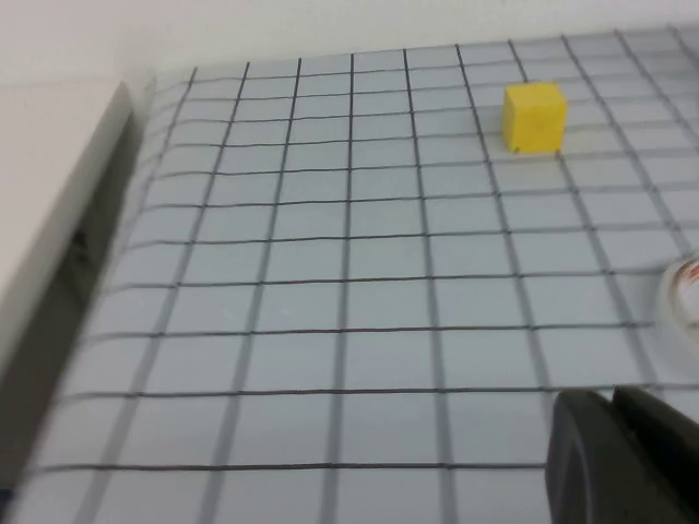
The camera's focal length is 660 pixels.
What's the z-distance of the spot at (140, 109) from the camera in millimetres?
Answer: 646 mm.
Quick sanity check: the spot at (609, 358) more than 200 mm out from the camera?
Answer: Yep.
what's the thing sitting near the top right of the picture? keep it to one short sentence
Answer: it's a small yellow cube.
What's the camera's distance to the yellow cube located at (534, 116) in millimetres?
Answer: 449 mm.
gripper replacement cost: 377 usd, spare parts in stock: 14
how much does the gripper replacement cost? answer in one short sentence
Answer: the gripper replacement costs 377 usd.
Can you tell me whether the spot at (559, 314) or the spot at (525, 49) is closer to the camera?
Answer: The spot at (559, 314).
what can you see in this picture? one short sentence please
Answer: there's a yellow cube, a round whitish object cut off at the right edge, and a dark gripper part over a white surface with a black grid.
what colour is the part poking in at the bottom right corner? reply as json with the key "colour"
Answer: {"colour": "black"}
